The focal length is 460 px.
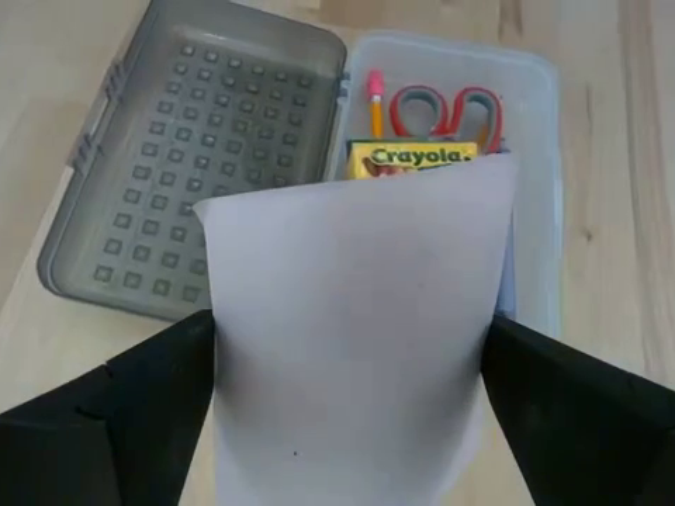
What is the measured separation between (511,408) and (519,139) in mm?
274

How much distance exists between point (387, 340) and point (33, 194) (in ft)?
0.938

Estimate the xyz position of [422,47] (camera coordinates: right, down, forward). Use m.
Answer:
(0.064, -0.156, 0.350)

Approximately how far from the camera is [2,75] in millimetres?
315

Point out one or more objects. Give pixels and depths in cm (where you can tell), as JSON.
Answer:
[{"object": "clear box", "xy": [533, 99]}, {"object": "green-yellow crayon box", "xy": [419, 155], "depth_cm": 26.4}, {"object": "red-handled scissors", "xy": [461, 101], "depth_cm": 32.9}, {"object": "orange pencil", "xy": [376, 101], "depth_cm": 32.7}]

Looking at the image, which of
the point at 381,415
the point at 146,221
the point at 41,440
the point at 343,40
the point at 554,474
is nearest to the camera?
the point at 41,440

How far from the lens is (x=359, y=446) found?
10.2 centimetres

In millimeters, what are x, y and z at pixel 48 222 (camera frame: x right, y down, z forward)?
(-184, -19, 277)

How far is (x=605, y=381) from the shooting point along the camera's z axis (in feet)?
0.239

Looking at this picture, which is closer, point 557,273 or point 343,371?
point 343,371

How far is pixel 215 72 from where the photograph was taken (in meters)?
0.329

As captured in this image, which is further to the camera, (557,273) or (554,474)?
(557,273)

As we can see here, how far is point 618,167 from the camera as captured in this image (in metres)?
0.324

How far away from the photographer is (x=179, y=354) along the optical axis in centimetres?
8.0

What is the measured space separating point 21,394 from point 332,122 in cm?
25.4

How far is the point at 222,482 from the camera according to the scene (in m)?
0.113

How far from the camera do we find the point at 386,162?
0.261m

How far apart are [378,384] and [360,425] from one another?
0.42 inches
